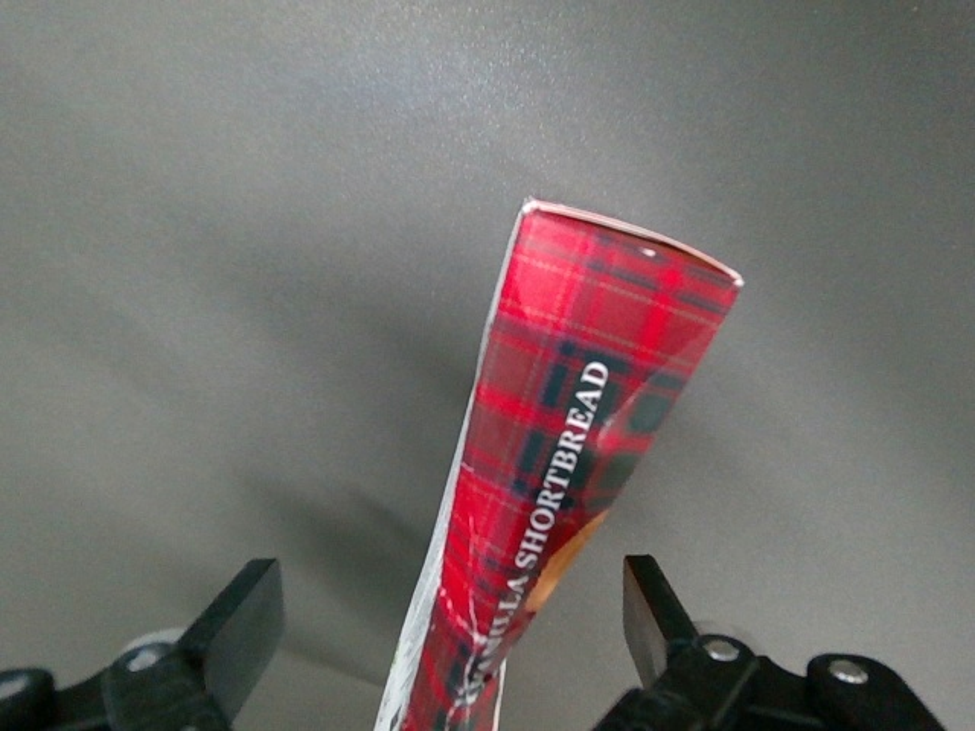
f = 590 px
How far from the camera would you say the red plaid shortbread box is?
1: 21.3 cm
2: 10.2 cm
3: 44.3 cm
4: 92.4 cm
2
